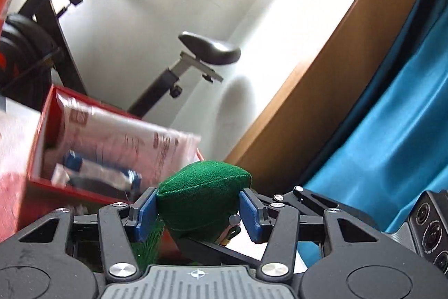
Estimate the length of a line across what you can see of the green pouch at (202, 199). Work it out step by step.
Real size ≈ 4.9 cm
Edge pixels: (197, 240), (207, 160)
Size in pixels = √((207 - 197)² + (240 - 160)²) = 81 px
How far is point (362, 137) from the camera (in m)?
0.589
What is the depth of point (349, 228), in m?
0.073
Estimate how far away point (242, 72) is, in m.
1.032
